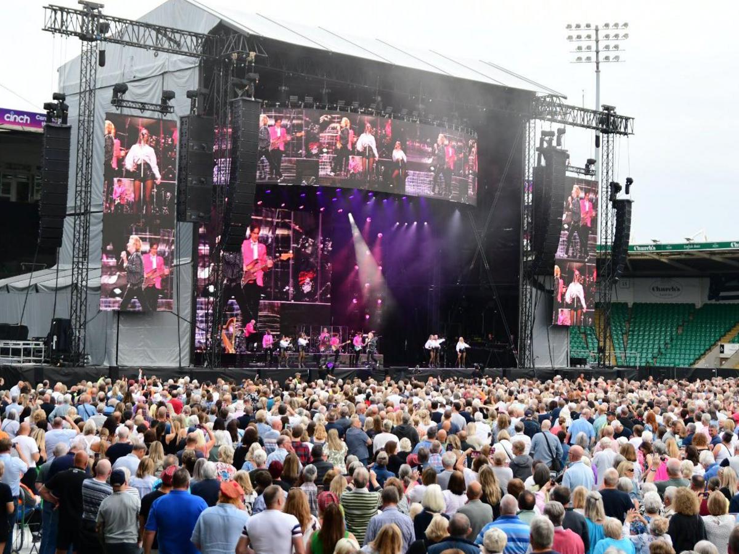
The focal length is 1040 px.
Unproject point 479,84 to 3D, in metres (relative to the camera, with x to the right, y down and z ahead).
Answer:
(3.77, -6.60, 35.61)

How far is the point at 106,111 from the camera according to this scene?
34082 mm

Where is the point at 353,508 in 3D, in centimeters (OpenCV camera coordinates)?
(-13, 186, 838)

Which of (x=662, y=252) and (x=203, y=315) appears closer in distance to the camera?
(x=203, y=315)

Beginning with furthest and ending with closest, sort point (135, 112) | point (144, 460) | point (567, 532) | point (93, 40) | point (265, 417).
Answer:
point (135, 112), point (93, 40), point (265, 417), point (144, 460), point (567, 532)

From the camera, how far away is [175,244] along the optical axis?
30.8 m

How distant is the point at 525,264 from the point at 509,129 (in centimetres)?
499

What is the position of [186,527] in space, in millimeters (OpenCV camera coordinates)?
(-1410, 1927, 8009)

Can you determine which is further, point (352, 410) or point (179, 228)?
point (179, 228)

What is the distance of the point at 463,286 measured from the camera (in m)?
39.5

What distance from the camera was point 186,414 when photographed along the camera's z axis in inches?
528

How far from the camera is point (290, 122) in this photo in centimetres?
3132

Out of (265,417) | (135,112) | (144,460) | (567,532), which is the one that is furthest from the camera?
(135,112)

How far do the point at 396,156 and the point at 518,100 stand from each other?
6.71 m

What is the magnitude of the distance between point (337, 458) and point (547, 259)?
2657 centimetres

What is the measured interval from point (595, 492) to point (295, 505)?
236cm

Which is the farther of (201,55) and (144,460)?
(201,55)

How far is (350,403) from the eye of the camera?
14.4m

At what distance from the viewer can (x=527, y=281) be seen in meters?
37.9

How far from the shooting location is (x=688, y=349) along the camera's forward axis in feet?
158

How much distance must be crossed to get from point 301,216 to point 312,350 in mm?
4842

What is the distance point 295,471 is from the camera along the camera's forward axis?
912 centimetres

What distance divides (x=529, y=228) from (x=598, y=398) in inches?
782
